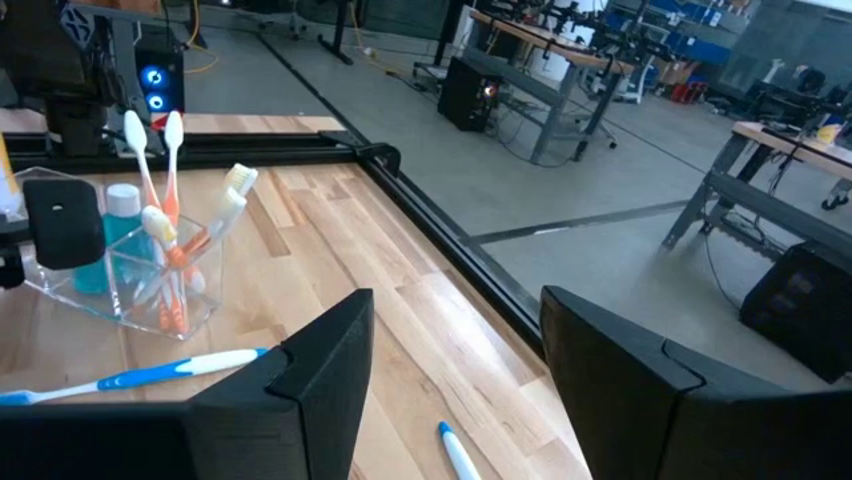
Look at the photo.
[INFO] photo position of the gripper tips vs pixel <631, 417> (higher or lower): higher
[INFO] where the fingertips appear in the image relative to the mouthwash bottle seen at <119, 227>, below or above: below
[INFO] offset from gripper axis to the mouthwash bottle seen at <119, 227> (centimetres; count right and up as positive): -25.7, -6.0
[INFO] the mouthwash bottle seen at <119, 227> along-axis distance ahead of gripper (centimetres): 23.0
